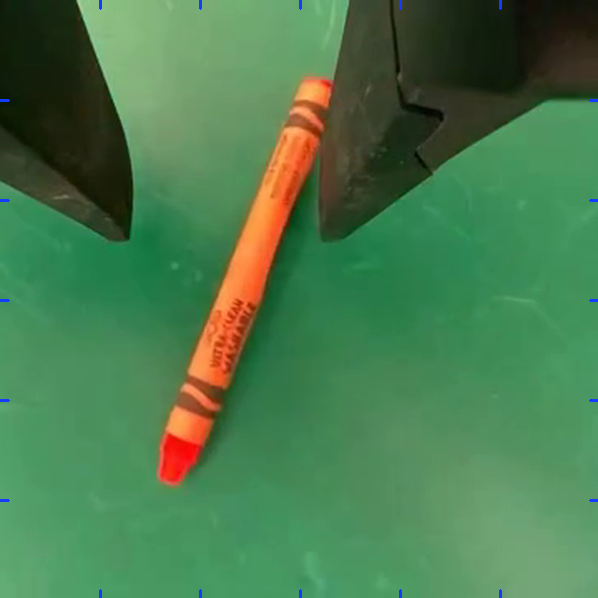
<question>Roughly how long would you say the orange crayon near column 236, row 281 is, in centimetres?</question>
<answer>8.8</answer>
